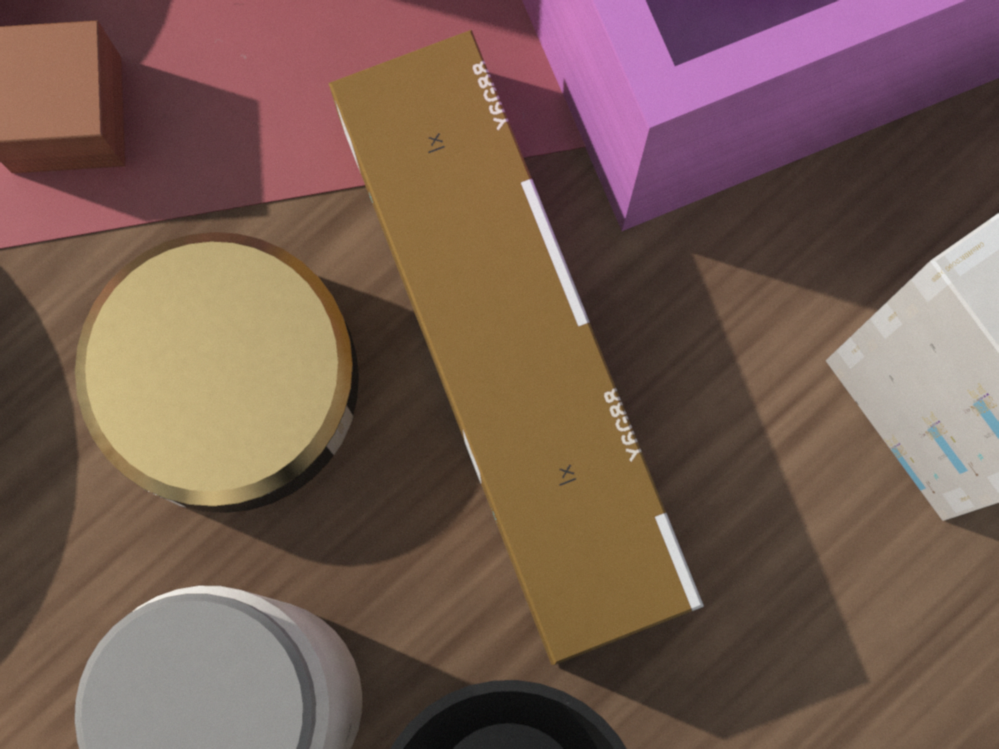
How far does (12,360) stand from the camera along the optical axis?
61.1 cm

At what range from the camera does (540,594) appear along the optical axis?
1.835 ft

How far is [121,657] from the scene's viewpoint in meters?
0.460

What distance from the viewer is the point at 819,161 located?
620 mm

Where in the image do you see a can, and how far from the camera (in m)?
(217, 372), 0.575 m

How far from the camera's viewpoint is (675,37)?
0.624 meters

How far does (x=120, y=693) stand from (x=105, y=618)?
144mm

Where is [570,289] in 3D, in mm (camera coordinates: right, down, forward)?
(22, -26, 573)

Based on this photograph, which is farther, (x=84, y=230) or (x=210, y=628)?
(x=84, y=230)

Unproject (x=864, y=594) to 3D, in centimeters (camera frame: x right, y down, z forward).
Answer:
(11.6, 7.0, 59.9)

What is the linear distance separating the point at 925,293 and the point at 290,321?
0.198 meters

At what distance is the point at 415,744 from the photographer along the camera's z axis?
0.524 metres

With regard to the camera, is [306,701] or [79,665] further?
[79,665]

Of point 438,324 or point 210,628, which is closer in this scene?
point 210,628

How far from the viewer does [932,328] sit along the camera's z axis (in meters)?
0.489

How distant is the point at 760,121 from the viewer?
0.544m

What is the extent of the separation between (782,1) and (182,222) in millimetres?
211

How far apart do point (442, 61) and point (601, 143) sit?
55 millimetres
